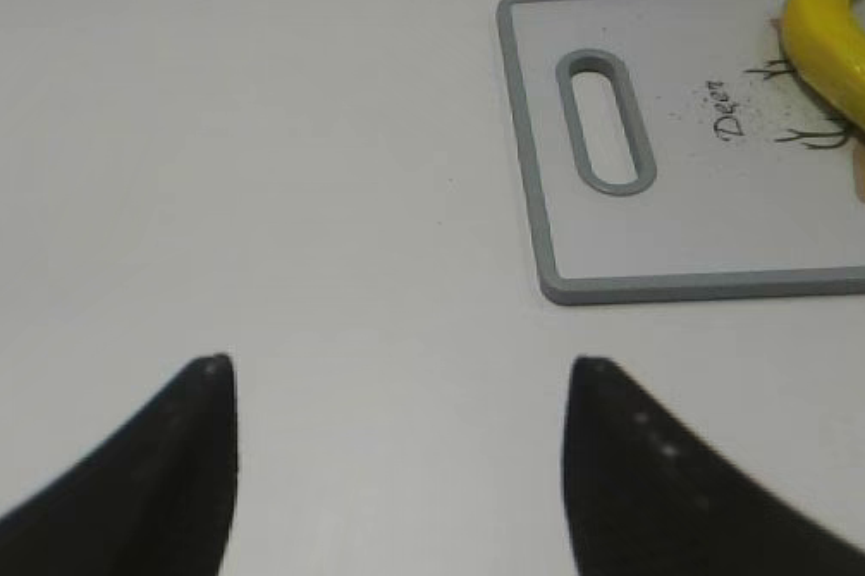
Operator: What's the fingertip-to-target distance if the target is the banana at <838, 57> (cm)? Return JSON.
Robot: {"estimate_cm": 40.1}
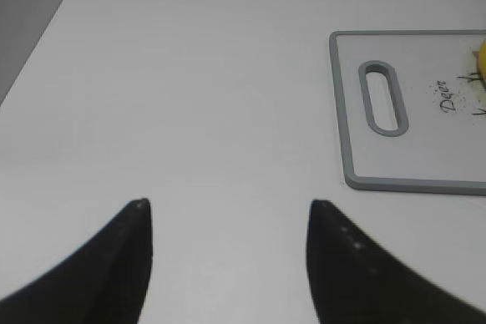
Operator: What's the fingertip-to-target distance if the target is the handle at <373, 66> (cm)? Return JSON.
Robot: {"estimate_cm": 40.9}
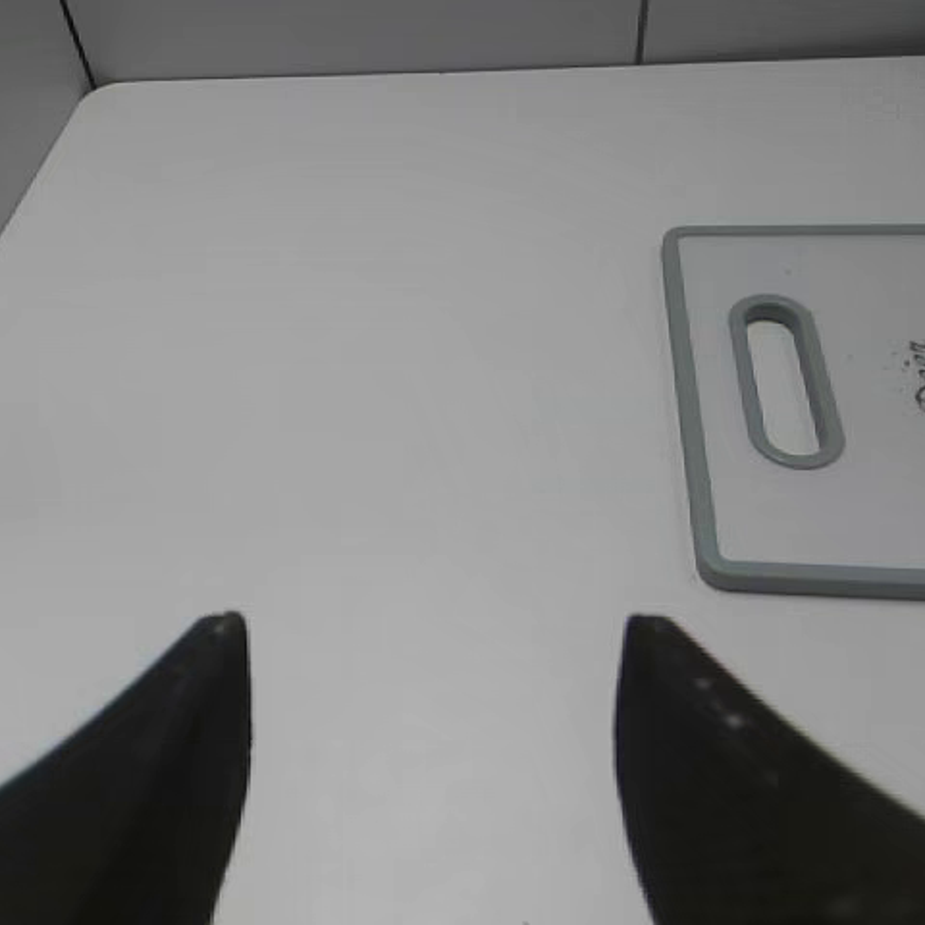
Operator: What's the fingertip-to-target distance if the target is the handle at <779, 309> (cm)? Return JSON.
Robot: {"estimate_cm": 41.0}
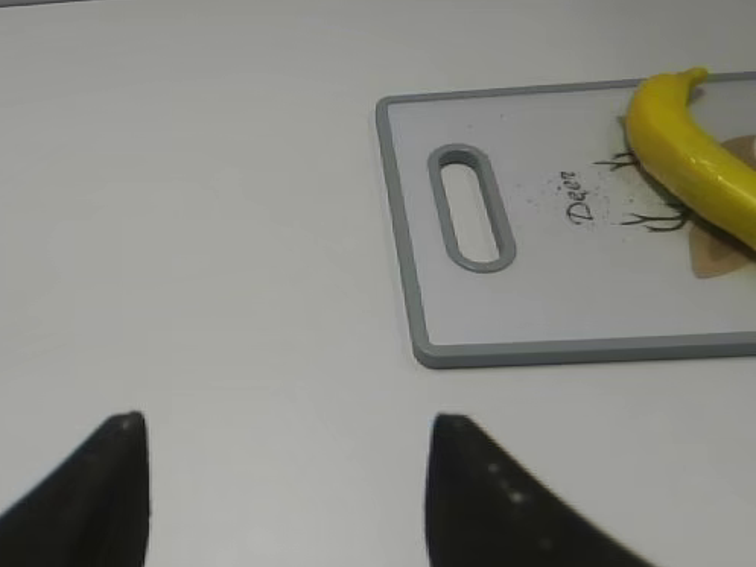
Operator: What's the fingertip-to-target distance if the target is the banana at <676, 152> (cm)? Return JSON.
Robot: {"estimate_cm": 40.1}
